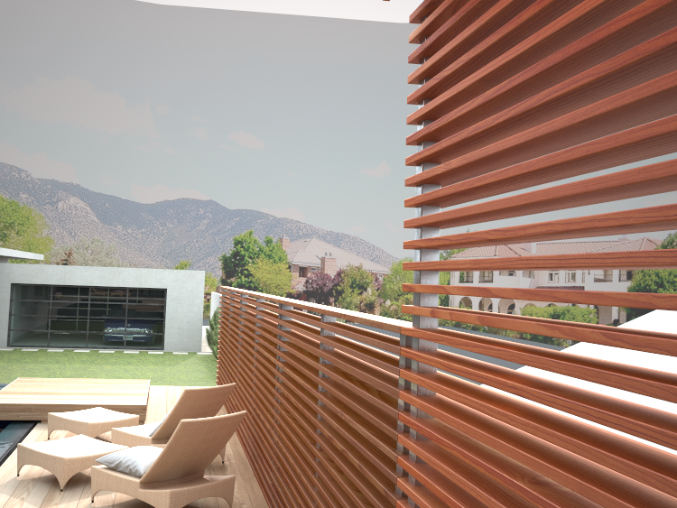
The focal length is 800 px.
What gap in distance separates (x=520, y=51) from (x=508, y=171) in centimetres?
34

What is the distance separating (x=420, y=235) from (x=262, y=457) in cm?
471

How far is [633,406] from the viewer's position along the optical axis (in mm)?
1855

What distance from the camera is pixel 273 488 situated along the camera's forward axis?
6.62 meters

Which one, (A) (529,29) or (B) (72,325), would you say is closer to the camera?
(A) (529,29)

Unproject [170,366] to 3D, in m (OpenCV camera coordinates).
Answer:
(-4.72, 3.16, 22.35)

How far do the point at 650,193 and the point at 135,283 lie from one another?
2628cm

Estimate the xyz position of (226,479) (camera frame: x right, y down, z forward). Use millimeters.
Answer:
(-913, 1824, 6525)

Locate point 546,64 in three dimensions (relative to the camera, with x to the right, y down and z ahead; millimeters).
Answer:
(539, -492, 2072)

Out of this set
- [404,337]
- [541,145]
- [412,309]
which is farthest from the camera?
[404,337]

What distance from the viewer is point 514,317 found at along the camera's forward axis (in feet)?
7.80

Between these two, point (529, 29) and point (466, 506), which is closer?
point (529, 29)

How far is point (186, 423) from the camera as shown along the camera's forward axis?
6.05m

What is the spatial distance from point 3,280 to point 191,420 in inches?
880

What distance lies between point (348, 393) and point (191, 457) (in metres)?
2.58

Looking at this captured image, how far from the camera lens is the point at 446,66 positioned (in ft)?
9.87

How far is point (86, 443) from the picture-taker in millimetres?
7628

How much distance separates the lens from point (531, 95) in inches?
92.9

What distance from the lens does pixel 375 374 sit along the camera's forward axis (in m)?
3.76

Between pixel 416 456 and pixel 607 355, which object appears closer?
pixel 416 456

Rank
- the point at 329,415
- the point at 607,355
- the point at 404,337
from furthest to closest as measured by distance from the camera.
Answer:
the point at 607,355 > the point at 329,415 > the point at 404,337

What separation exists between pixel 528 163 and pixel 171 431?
6.57 meters

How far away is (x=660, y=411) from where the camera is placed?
5.87ft
